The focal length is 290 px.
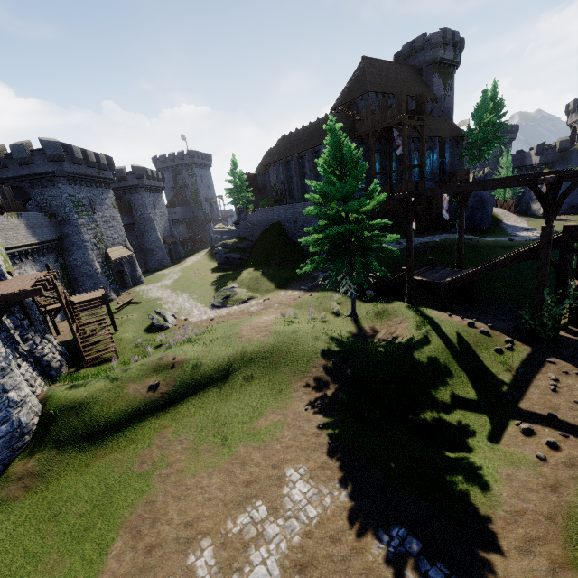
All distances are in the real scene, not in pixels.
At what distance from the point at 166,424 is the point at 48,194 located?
30.5 metres

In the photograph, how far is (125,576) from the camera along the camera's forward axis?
22.4ft

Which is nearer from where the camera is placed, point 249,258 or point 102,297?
point 102,297

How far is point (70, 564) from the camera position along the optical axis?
24.6ft

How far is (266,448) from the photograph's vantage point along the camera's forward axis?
33.0 feet

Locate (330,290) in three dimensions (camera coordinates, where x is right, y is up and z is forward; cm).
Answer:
(328, -11, 2256)

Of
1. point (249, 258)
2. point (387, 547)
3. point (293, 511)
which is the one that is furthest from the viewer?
point (249, 258)

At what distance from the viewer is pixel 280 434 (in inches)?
415

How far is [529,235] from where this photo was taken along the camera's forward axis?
3606cm

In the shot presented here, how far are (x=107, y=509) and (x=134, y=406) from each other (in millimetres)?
4243

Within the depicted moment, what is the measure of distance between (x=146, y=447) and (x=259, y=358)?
6200mm

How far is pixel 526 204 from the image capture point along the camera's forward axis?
2104 inches

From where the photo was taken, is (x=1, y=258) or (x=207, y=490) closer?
(x=207, y=490)

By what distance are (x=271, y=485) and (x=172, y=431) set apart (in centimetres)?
532

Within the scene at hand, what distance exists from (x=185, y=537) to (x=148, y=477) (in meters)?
3.13

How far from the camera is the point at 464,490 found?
7477 mm

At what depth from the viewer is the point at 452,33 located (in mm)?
42906

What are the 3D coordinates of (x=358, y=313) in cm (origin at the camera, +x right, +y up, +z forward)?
(447, -158, 1844)

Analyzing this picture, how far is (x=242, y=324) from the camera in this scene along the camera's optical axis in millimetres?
19531

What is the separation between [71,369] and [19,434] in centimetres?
802

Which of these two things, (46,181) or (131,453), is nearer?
(131,453)

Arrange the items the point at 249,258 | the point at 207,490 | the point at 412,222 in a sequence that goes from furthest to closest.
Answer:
1. the point at 249,258
2. the point at 412,222
3. the point at 207,490

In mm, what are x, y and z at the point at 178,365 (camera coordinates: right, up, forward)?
(-5593, -3858, 14609)
